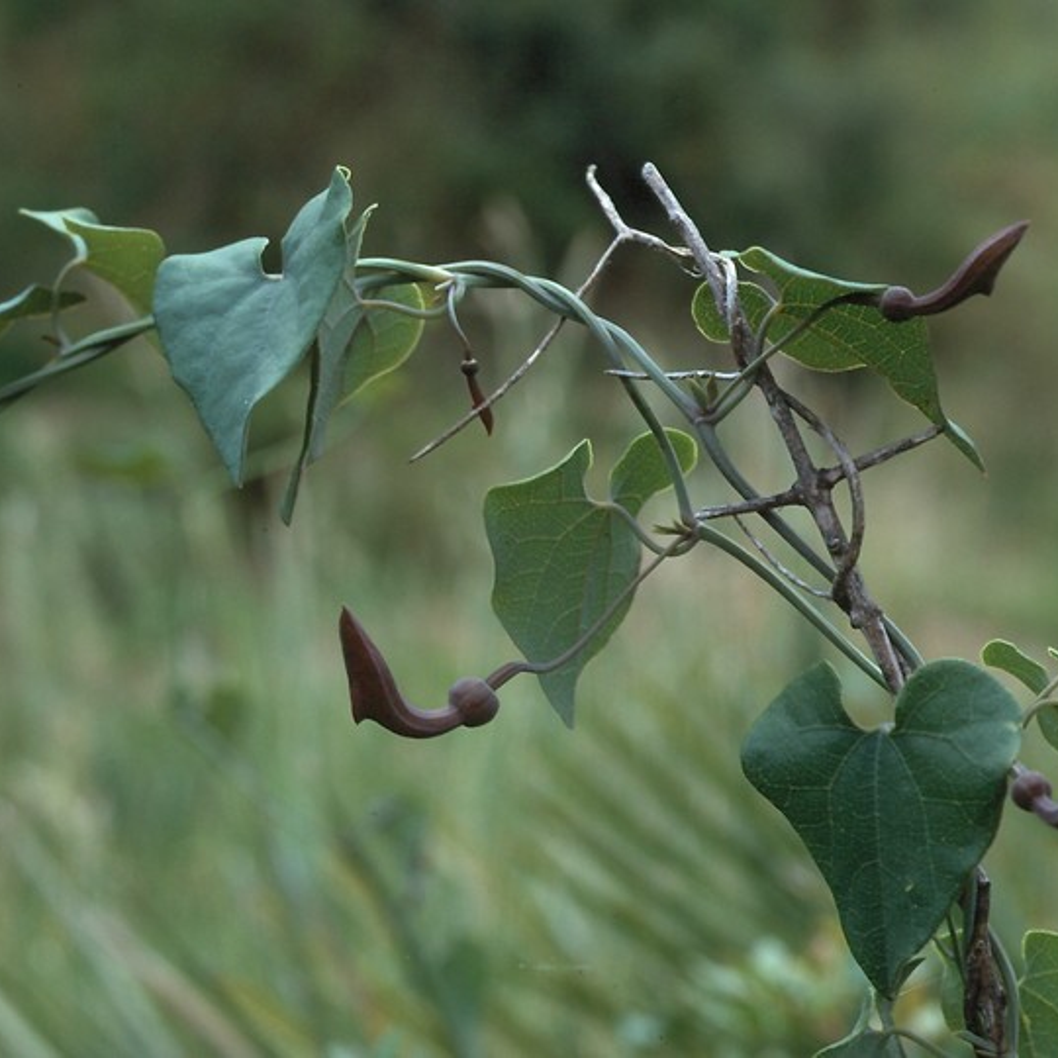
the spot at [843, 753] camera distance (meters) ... 0.33
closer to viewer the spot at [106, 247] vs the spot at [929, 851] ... spot at [929, 851]
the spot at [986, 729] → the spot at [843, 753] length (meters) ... 0.02
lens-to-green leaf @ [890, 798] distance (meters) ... 0.33
